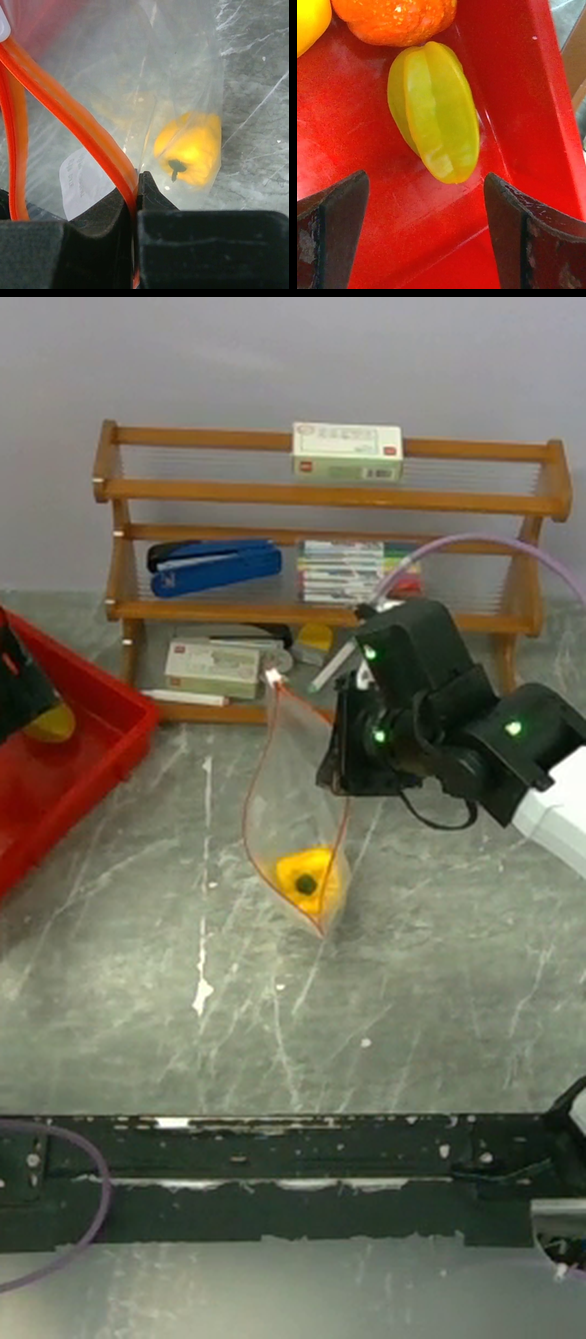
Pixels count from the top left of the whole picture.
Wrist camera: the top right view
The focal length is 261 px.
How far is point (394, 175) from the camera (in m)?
0.20
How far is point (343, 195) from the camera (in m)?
0.11
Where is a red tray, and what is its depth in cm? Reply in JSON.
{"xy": [518, 108], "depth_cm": 18.4}
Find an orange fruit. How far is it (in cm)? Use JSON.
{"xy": [394, 18], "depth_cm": 12.6}
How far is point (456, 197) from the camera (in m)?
0.22
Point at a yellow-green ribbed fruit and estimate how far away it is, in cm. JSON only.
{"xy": [436, 108], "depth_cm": 14.7}
